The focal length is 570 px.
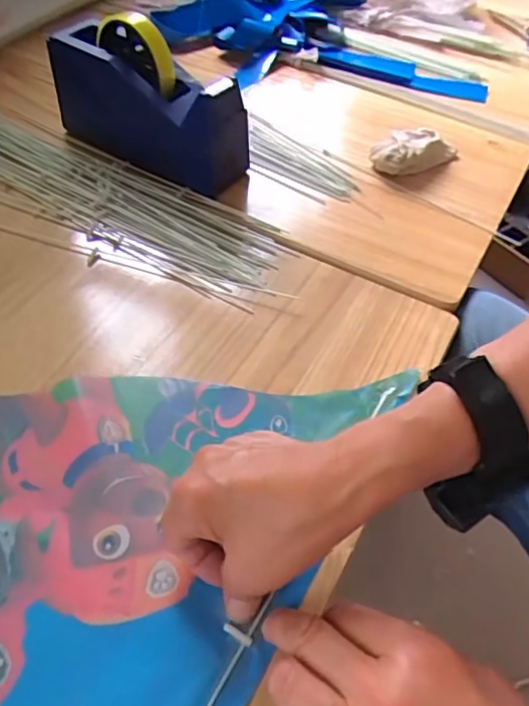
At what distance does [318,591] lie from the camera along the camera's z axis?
33.1cm

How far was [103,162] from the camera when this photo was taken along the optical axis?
22.06 inches

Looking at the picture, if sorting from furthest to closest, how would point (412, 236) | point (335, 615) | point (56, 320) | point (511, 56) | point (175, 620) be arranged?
point (511, 56) > point (412, 236) > point (56, 320) > point (175, 620) > point (335, 615)

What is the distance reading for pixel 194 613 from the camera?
12.57 inches

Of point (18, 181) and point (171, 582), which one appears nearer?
point (171, 582)

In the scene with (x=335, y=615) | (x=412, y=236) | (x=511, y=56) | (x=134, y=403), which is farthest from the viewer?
(x=511, y=56)

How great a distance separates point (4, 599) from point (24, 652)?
3.2cm

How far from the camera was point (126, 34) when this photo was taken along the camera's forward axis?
0.516 meters

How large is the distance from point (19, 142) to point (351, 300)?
387mm

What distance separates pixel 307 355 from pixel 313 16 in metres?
0.559

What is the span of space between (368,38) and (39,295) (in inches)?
23.51

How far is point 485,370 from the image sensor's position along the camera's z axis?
264 millimetres

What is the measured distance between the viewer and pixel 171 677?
300 millimetres

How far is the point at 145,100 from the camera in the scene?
1.666 ft

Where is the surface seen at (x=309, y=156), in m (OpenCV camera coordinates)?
(0.048, -0.207, 0.599)

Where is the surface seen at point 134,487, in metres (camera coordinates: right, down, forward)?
(-0.084, 0.086, 0.363)

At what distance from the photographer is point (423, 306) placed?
1.550ft

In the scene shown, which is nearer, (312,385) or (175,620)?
(175,620)

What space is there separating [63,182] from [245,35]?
1.148 ft

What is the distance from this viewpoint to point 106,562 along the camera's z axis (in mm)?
331

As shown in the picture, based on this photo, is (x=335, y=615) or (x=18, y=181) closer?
(x=335, y=615)

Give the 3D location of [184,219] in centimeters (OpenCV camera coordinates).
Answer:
(-7.4, -12.3, 52.0)

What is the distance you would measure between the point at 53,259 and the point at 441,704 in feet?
1.423
